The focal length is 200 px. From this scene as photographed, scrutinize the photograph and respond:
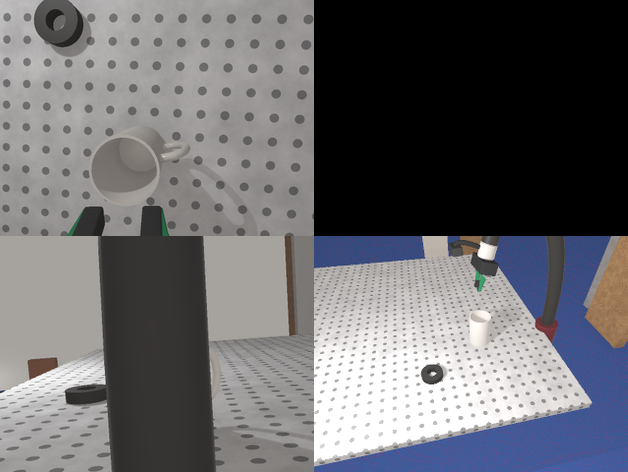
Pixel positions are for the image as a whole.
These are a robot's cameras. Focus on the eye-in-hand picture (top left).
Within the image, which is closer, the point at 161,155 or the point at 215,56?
the point at 161,155

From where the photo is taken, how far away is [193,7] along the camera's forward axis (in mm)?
297

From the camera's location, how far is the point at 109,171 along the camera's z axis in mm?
255

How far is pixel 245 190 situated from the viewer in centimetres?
30.3

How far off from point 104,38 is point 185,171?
247 millimetres

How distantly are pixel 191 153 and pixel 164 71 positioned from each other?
13.4cm

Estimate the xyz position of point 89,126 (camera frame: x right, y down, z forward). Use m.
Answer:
(-0.111, 0.014, 0.321)

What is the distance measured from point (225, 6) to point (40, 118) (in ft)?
1.121

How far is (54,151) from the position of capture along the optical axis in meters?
0.329

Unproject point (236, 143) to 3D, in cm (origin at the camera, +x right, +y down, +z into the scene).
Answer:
(12.3, 3.9, 30.1)

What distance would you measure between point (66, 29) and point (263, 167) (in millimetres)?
366

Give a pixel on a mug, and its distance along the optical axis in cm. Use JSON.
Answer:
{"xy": [131, 165], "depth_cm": 31.4}

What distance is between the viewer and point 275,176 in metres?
0.298

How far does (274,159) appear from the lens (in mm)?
297

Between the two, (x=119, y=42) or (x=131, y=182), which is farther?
(x=119, y=42)

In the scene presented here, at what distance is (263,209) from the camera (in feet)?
0.991

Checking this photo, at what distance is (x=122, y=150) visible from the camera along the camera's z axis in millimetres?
314

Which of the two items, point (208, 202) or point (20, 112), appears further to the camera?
point (20, 112)
